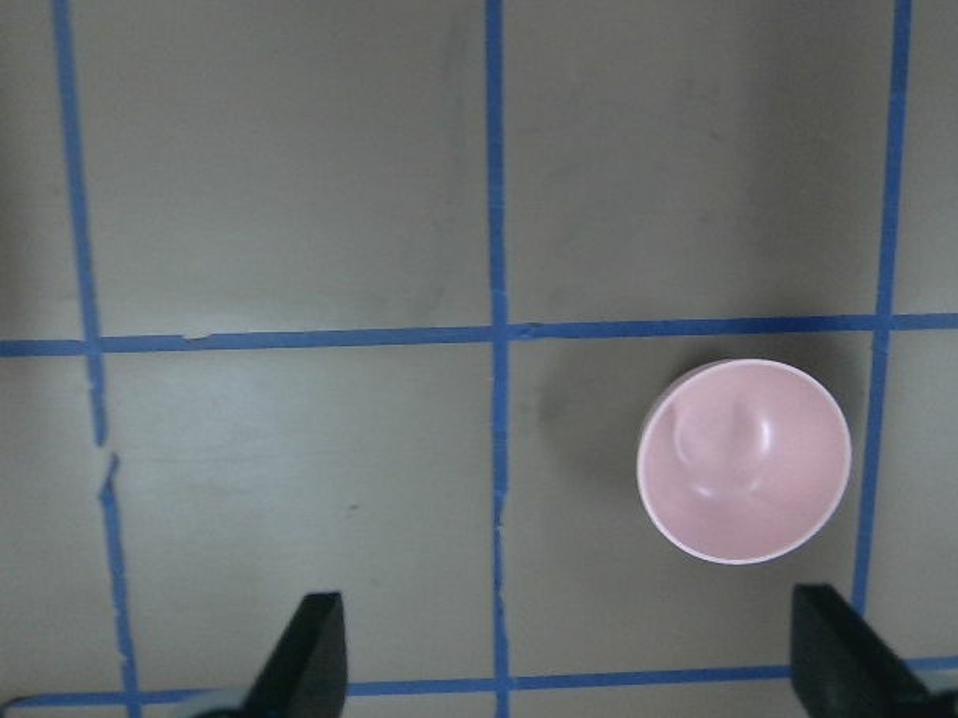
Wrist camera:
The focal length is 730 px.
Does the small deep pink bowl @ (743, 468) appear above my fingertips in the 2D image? Yes.
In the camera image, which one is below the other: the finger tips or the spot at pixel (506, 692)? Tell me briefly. The spot at pixel (506, 692) appears below the finger tips in the camera image.
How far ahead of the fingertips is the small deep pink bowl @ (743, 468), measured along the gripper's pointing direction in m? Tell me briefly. 0.296 m along the approach axis.
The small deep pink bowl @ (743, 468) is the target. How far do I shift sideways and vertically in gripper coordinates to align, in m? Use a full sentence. The gripper should go 0.132 m to the right and 0.053 m down.
